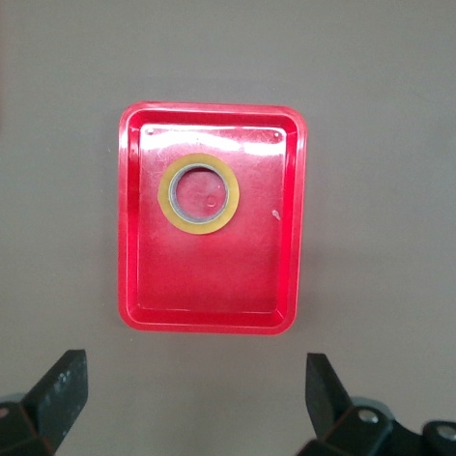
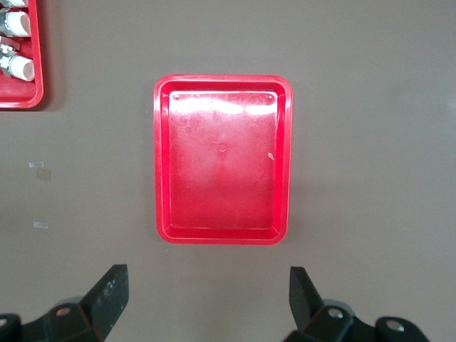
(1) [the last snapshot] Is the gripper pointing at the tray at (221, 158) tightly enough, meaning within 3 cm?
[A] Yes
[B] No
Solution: [B]
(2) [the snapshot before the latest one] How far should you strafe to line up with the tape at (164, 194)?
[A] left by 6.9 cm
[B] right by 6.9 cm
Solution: [A]
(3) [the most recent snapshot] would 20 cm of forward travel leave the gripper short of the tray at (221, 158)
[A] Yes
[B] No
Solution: [A]
